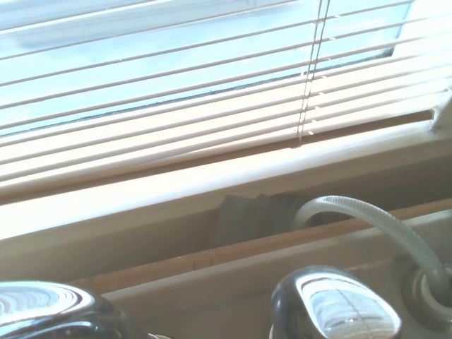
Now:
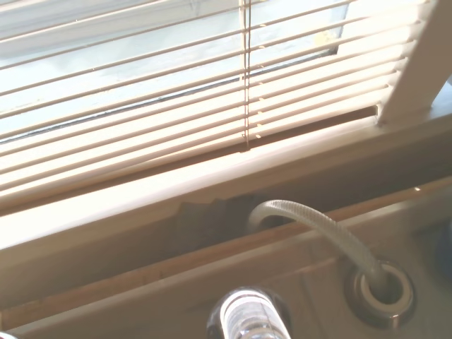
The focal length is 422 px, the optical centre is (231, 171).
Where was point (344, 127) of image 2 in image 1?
[397, 130]
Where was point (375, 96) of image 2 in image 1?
[432, 100]
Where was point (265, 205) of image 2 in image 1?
[317, 201]
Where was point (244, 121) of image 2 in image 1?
[299, 115]
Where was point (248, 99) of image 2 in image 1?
[308, 92]
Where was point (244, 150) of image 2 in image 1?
[295, 146]
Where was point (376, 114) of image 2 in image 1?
[431, 118]
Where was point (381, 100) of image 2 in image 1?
[438, 104]
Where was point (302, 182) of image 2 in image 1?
[348, 184]
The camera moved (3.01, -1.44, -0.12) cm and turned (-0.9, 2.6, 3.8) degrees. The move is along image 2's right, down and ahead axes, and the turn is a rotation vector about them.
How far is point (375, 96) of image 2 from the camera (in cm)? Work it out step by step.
In image 1: (432, 100)
Lens distortion: small
Corrected for the turn = (432, 100) rotated by (0.9, -2.6, -3.8) degrees = (404, 82)
Parallax in x = 404 - 375 = 29 px
Pixels from centre = 404 - 231 = 173 px
Depth = (focal length * move right - pixels from centre * move ahead) / parallax = (422 * 3.01 - 173 * (-0.12)) / 29 = (1270.22 - (-20.76)) / 29 = 1290.98 / 29 = 44.5 cm
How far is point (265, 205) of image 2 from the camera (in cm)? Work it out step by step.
In image 1: (317, 201)
Lens distortion: small
Corrected for the turn = (317, 201) rotated by (0.9, -2.6, -3.8) degrees = (299, 189)
Parallax in x = 299 - 265 = 34 px
Pixels from centre = 299 - 231 = 68 px
Depth = (focal length * move right - pixels from centre * move ahead) / parallax = (422 * 3.01 - 68 * (-0.12)) / 34 = (1270.22 - (-8.16)) / 34 = 1278.38 / 34 = 37.6 cm
